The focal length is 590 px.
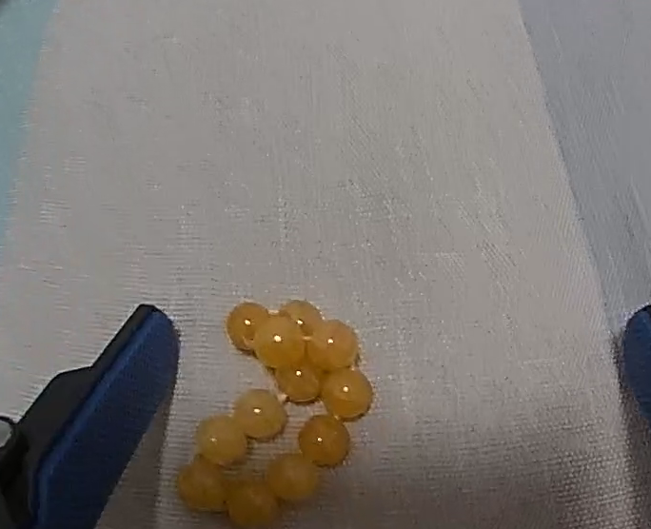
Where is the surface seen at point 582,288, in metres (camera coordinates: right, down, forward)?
(0.057, 0.007, 0.123)

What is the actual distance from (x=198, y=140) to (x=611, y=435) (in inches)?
4.67

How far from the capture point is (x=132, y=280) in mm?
131

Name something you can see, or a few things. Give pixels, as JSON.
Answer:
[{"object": "bunched yellow bead bracelet", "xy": [286, 412]}]

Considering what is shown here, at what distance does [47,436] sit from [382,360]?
2.71 inches

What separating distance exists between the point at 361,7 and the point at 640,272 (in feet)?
0.35

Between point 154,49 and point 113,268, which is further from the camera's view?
point 154,49

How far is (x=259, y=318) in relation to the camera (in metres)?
0.12

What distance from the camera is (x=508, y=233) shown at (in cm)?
13.0

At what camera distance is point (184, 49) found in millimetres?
155

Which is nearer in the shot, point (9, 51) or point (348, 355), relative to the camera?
point (348, 355)

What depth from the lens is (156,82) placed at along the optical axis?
15.1cm

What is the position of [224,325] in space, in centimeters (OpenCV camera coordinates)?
(-2.2, 1.4, 12.6)

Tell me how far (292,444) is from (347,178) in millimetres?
62

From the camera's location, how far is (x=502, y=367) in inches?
4.67

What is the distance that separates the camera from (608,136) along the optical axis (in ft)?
0.45

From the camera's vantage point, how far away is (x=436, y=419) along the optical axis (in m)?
0.12
